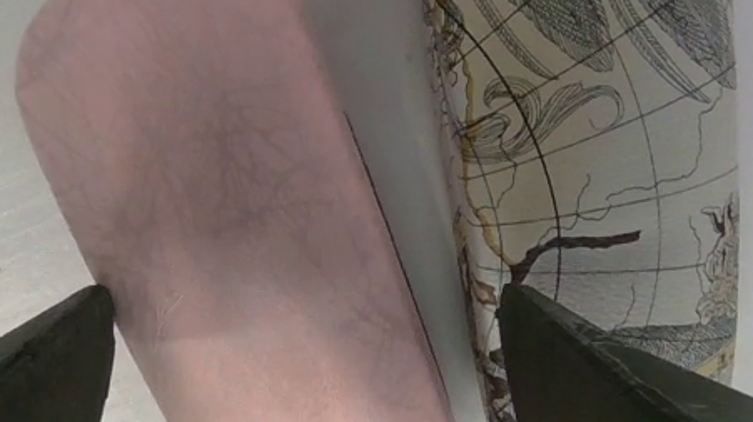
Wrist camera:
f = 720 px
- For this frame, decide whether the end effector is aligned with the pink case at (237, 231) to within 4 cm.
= yes
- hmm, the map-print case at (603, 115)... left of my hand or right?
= right
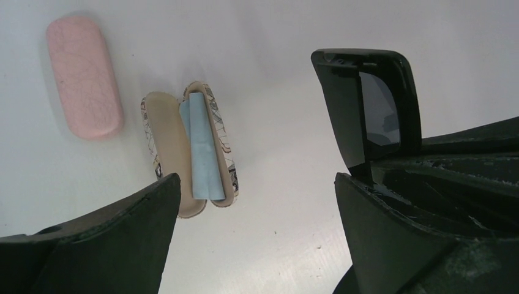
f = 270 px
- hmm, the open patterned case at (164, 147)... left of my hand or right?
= left
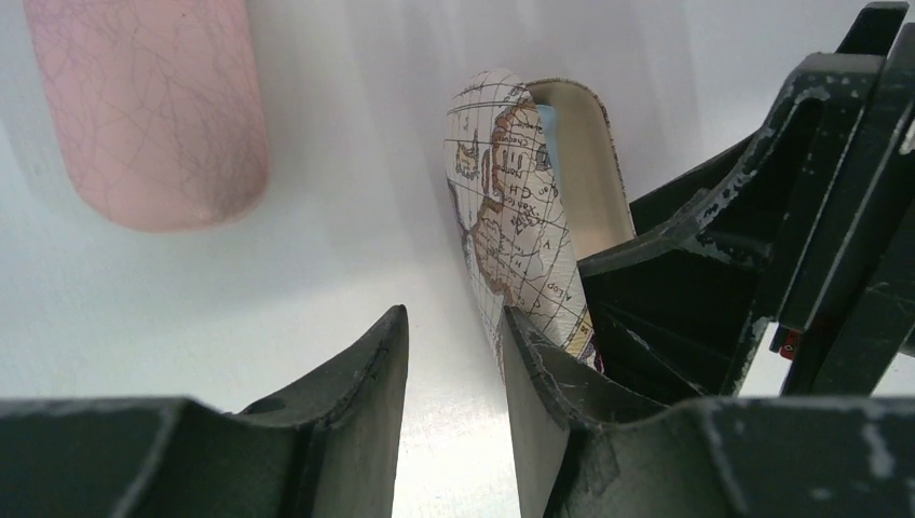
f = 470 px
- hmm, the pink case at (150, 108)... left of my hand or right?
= left
